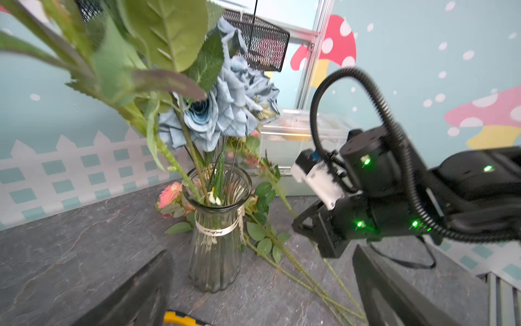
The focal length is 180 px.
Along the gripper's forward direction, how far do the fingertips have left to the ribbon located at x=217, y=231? 0.129 m
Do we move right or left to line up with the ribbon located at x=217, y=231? left
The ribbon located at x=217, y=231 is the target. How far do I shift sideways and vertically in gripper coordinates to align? 0.066 m left, then 0.120 m down
